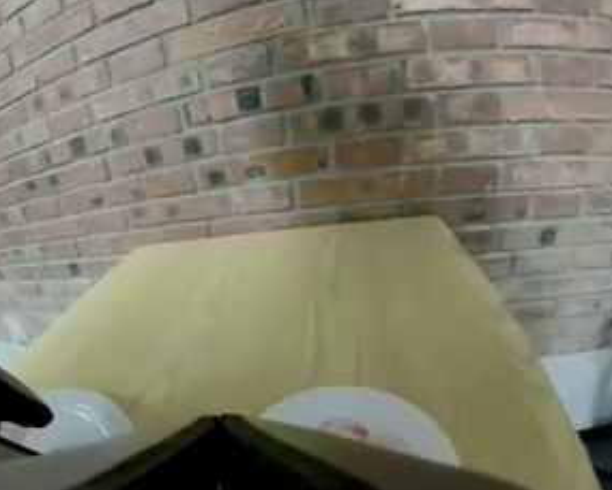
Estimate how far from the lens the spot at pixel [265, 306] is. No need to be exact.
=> Around 40 centimeters
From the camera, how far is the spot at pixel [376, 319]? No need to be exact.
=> Around 35 centimeters
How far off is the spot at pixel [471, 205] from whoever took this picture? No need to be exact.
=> Around 59 centimeters
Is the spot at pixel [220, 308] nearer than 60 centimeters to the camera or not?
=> Yep
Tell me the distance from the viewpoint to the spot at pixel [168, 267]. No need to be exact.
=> Around 53 centimeters
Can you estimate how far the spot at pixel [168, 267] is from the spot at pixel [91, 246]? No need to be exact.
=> Around 31 centimeters
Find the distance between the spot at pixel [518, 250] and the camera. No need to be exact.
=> Around 62 centimeters
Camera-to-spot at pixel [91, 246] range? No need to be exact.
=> Around 67 centimeters
